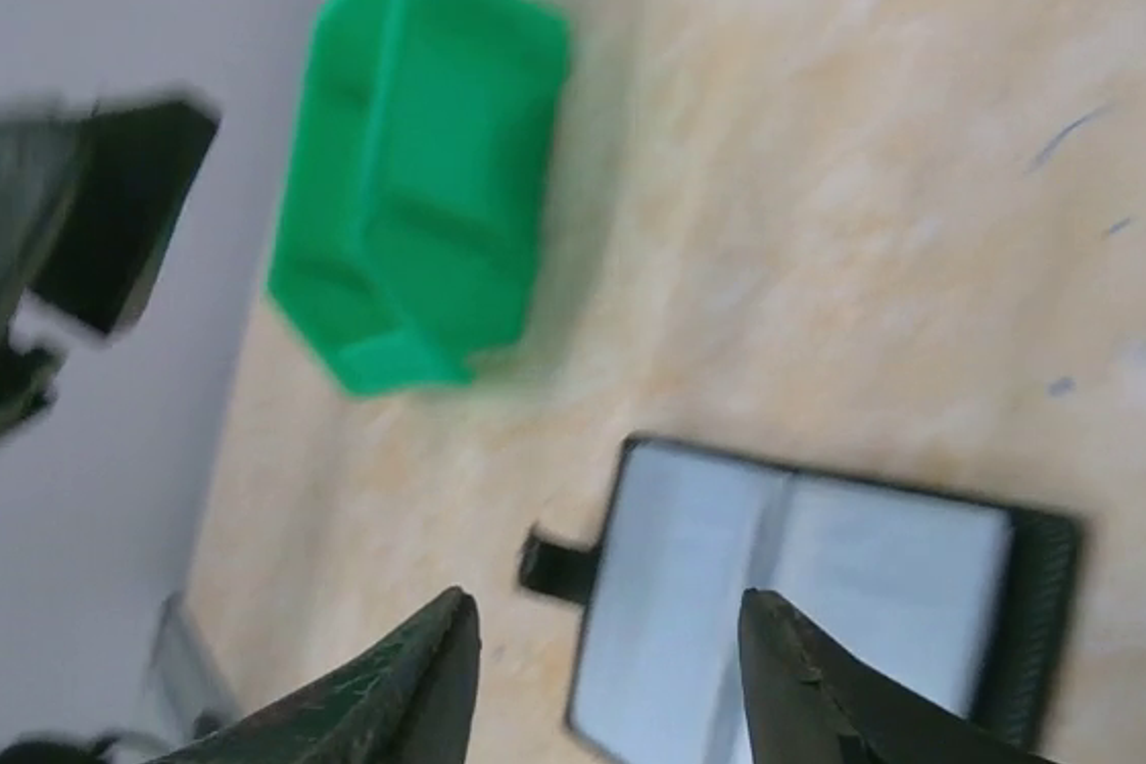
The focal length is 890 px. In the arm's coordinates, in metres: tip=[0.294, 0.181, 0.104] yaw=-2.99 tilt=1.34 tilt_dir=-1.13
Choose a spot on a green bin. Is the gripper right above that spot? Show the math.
Green bin: pixel (403, 268)
Where the gripper would land: (897, 651)
Error right in the image ~ -0.159 m
Error up in the image ~ 0.155 m
Image right, in the arm's axes = (cos(yaw), sin(yaw)) = (cos(-2.99), sin(-2.99)) = (-0.989, -0.151)
Image up, in the arm's axes = (-sin(yaw), cos(yaw)) = (0.151, -0.989)
Move = error right * image right + error up * image up = -0.159 * (-0.989, -0.151) + 0.155 * (0.151, -0.989) = (0.181, -0.129) m
Goal = tip + move = (0.294, 0.181) + (0.181, -0.129) = (0.475, 0.052) m
Distance to move = sqrt(0.181**2 + (-0.129)**2) = 0.222 m
Lined up (within 0.02 m)? 0.222 >= 0.02, so no
